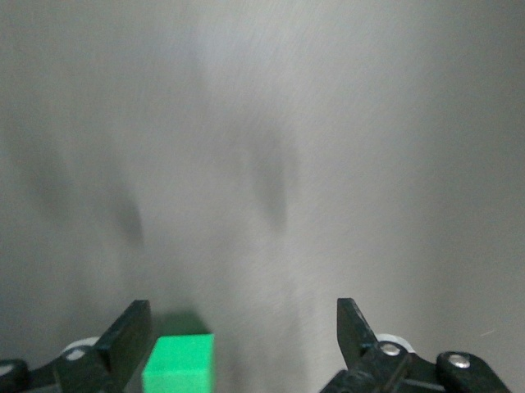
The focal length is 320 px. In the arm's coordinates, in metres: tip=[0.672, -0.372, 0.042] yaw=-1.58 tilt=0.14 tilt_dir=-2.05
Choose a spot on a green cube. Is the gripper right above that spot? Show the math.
Green cube: at (181, 363)
Where the gripper would land: (240, 283)
Gap right in the picture ≈ -0.036 m
Gap up in the picture ≈ -0.032 m
Picture right, in the arm's axes = (cos(yaw), sin(yaw)) = (cos(-1.58), sin(-1.58)) = (-0.009, -1.000)
Picture up, in the arm's axes = (-sin(yaw), cos(yaw)) = (1.000, -0.009)
Move = gap right × picture right + gap up × picture up = -0.036 × (-0.009, -1.000) + (-0.032) × (1.000, -0.009) = (-0.032, 0.036) m
Target = tip + move = (0.672, -0.372) + (-0.032, 0.036) = (0.640, -0.336) m
Length of the move = √((-0.032)² + 0.036²) = 0.048 m
Lined up (within 0.02 m)? 0.048 ≥ 0.02, so no
